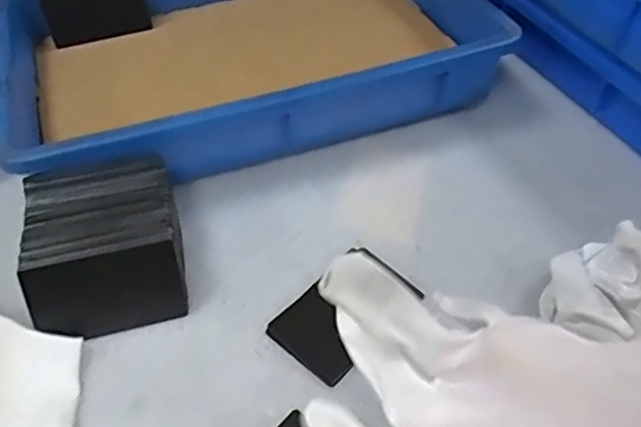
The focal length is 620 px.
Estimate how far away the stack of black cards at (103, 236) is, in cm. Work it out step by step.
Endpoints: (99, 165), (99, 337)
Physical span ≈ 10.4 cm
Apparent span = 337 - 165 = 172 px
Distance from the camera = focal length × physical span / apparent span = 620 × 10.4 / 172 = 37.5 cm
